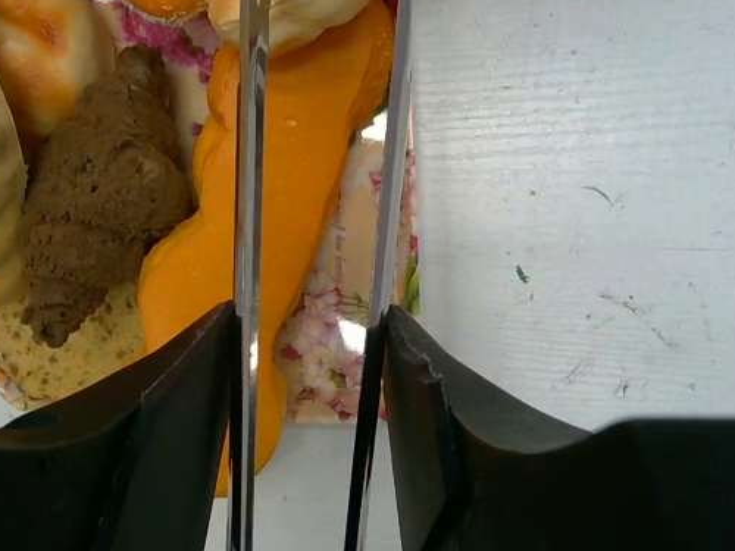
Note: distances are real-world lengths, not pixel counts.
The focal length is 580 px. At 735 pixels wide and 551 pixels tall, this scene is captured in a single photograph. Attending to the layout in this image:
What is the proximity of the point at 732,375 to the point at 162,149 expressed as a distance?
24.6 cm

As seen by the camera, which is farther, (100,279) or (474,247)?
(474,247)

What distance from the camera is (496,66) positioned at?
24.0 centimetres

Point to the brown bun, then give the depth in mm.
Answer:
[99,188], 204 mm

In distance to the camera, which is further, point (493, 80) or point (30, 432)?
point (493, 80)

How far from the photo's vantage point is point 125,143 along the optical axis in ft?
0.687

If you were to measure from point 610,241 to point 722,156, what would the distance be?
0.173 feet

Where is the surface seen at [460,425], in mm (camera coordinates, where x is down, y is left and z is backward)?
(19, -12, -76)

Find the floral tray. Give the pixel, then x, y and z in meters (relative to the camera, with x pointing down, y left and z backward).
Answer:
(334,335), at (0.027, 0.015, -0.261)

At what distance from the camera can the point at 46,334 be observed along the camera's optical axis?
20.9 centimetres

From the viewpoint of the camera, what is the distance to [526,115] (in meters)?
0.240

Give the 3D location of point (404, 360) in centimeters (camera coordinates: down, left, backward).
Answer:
(1.6, -0.7, -10.7)

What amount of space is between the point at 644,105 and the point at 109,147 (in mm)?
210

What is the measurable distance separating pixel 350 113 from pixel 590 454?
7.92 inches

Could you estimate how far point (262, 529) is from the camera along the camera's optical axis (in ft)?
0.930

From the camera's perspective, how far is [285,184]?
0.725 ft

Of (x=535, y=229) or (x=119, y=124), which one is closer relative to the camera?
(x=119, y=124)

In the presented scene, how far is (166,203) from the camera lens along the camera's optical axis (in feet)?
0.698

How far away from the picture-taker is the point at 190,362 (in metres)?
0.103
